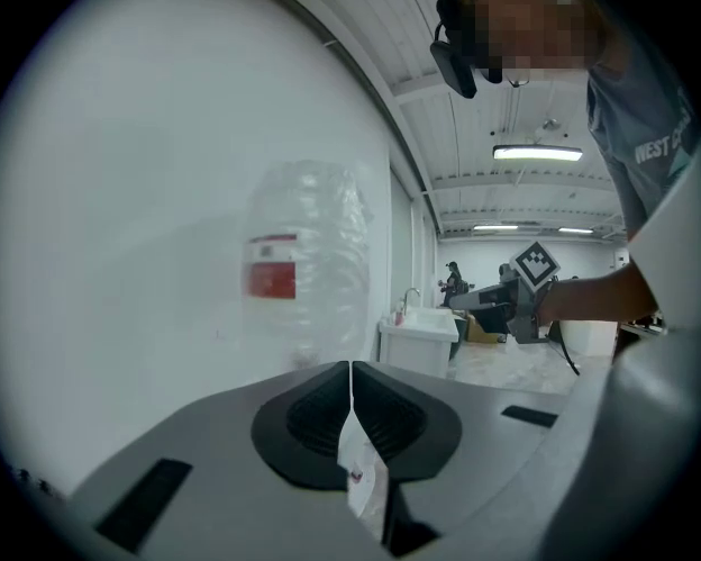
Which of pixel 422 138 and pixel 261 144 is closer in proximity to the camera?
pixel 261 144

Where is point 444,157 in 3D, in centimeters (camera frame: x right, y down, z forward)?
(125.3, -164.1, 179.9)

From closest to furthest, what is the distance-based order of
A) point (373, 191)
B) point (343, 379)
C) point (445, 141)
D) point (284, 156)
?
point (343, 379), point (284, 156), point (373, 191), point (445, 141)

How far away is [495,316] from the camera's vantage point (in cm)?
23.1

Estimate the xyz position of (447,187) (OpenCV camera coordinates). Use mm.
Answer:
(1512, -1455, 2229)

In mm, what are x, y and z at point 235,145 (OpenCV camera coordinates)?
(-308, -360, 328)

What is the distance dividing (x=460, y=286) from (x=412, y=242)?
1.51 m

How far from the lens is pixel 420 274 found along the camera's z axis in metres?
2.54

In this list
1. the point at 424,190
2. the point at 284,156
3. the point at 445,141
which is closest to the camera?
the point at 284,156

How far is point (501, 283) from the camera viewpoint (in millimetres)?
223

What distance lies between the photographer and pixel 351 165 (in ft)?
2.64

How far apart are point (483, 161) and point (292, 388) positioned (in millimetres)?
2947

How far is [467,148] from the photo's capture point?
1.54 metres

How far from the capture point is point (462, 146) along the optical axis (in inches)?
60.24

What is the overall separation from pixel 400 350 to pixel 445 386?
1.12 metres

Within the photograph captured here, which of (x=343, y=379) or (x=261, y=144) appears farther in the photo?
(x=261, y=144)

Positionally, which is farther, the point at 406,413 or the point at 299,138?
the point at 299,138

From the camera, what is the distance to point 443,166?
1.99 meters

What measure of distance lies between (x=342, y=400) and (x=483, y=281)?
198.06 inches

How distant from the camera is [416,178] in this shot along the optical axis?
7.069 feet

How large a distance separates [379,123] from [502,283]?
1.68 metres

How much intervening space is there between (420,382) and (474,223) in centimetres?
460.1

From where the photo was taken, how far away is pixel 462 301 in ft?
0.86
